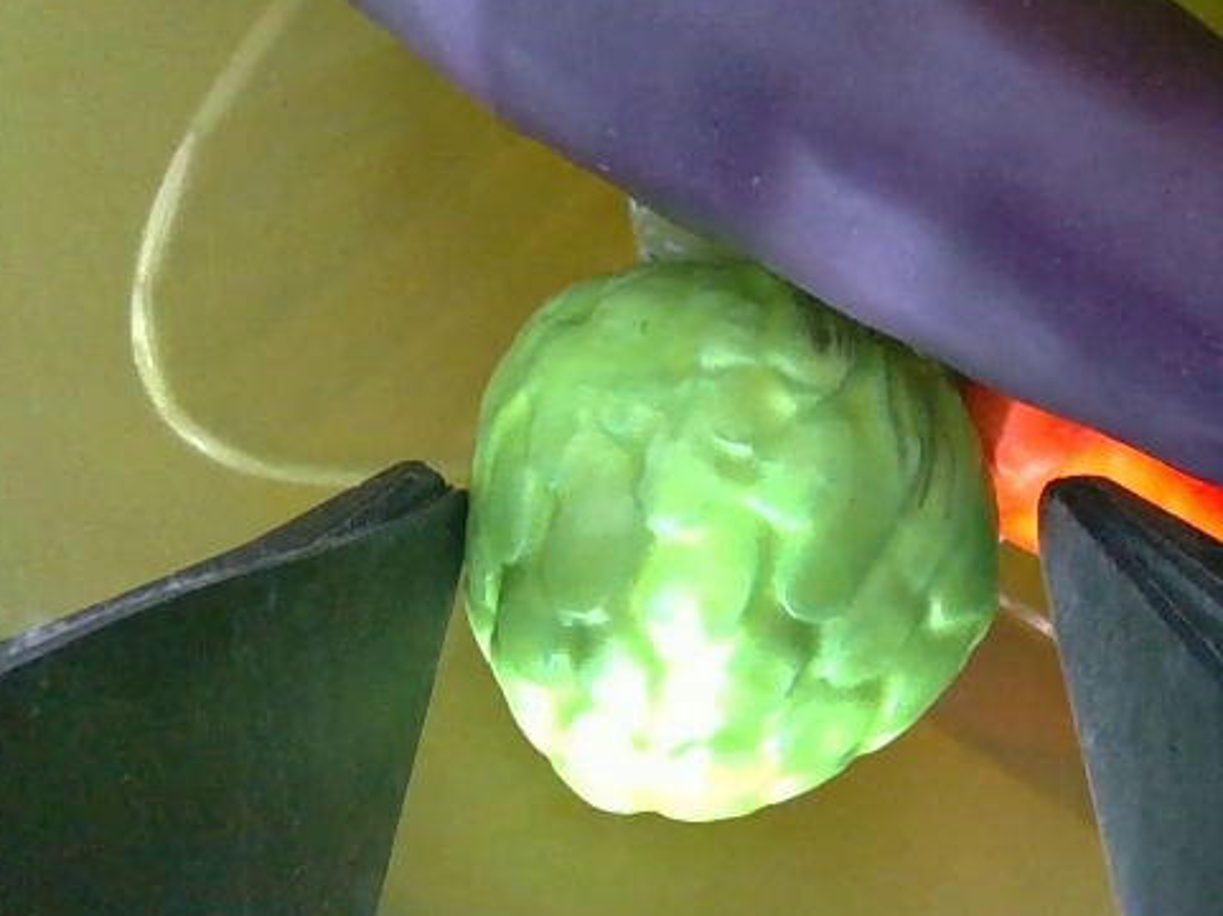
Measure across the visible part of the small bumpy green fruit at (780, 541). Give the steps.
Actual size ~ 6.3 cm
Edge pixels: (469, 541), (992, 541)
Apparent size = 992 - 469 = 523 px
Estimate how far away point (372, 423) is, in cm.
17.4
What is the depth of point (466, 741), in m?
0.157
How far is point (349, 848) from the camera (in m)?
0.110
